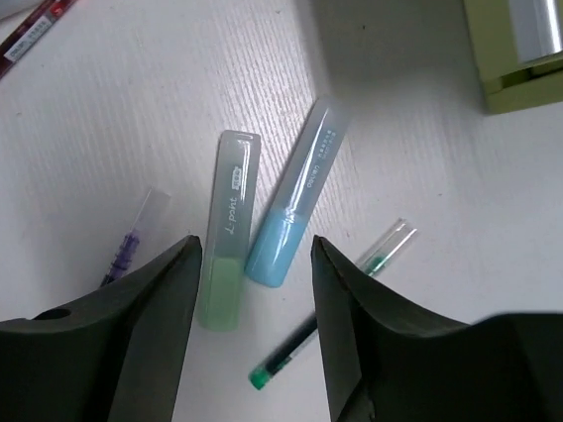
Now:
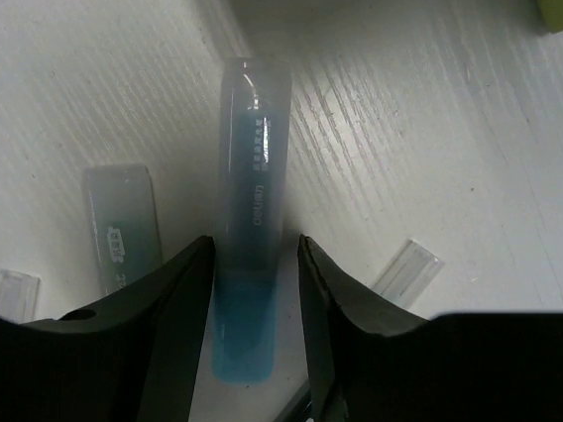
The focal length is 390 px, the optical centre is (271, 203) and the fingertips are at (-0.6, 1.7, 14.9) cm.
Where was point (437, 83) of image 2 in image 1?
[429, 130]
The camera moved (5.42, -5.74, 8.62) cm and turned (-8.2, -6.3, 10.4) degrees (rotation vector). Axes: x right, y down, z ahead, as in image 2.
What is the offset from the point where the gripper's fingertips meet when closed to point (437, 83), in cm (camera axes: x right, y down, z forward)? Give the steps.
Same point in image 1: (429, 130)
Lens distortion: small
Corrected for the turn = (429, 130) rotated by (8.2, 6.3, -10.4) degrees = (467, 30)
Shift in y = 30 - 83 = -53 px
Pixels from centre = 30 - 203 = -173 px
Depth = (focal length * move down - pixels from centre * move ahead) / shift = (390 * (-5.74) - (-173) * 8.62) / (-53) = (-2238.6 - (-1491.26)) / (-53) = -747.34 / (-53) = 14.1 cm
Right of the camera = (x - centre x) * depth / focal length = (437 - 271) * 14.1 / 390 = 6.0 cm
Down from the camera = (y - centre y) * depth / focal length = (83 - 203) * 14.1 / 390 = -4.3 cm
Offset = (right, down, depth) - fingertips = (6.0, -4.3, 14.1) - (-0.6, 1.7, 14.9) = (6.6, -6.0, -0.8) cm
Between the fingers? no
